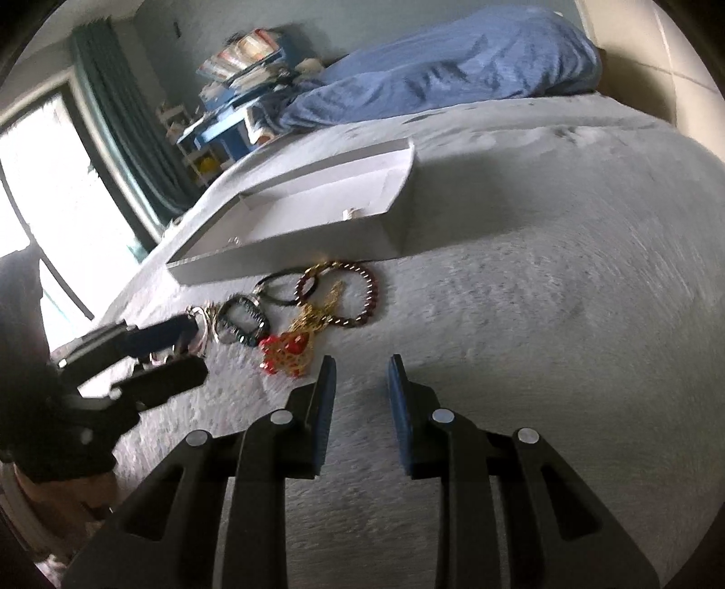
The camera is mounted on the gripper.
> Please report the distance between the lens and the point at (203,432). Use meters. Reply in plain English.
The estimated depth of the point at (203,432) from the camera is 0.067 meters.
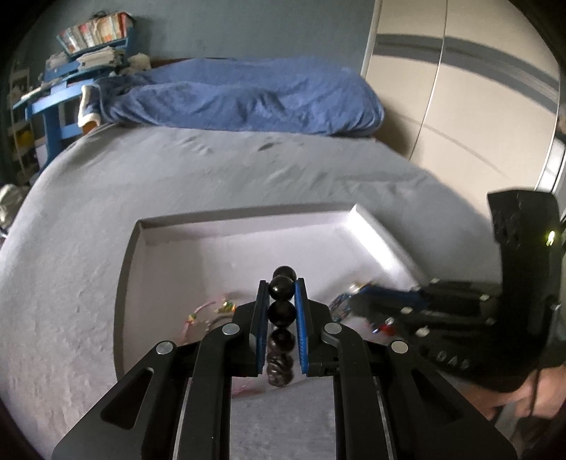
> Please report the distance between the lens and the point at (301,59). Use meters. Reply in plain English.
The estimated depth of the point at (301,59) from the camera is 0.924 meters.
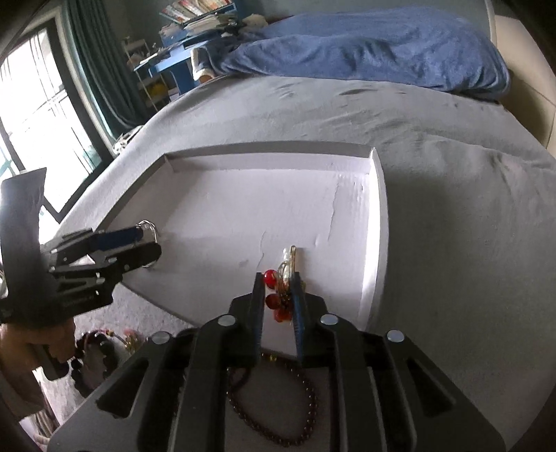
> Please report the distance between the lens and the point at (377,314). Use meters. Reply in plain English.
The estimated depth of the point at (377,314) from the camera is 0.094 meters.
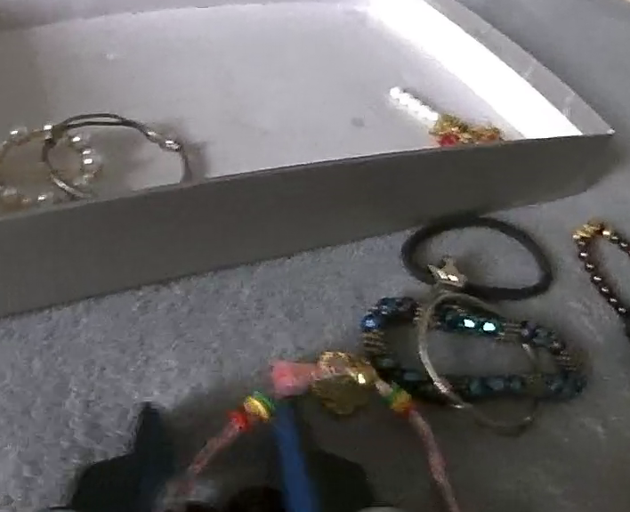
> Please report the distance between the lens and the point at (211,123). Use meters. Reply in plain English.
The estimated depth of the point at (211,123) from the camera is 0.205 meters.
